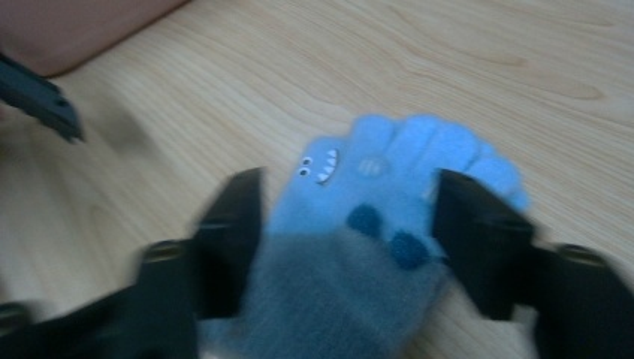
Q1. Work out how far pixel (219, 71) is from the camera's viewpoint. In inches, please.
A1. Approx. 8 in.

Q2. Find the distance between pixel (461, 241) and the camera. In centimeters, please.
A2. Approx. 8 cm.

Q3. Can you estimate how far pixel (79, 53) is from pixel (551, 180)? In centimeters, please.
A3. Approx. 30 cm.

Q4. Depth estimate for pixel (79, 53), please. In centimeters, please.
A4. Approx. 22 cm.

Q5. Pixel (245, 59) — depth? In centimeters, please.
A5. Approx. 22 cm.

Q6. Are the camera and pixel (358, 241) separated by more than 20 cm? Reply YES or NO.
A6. NO.

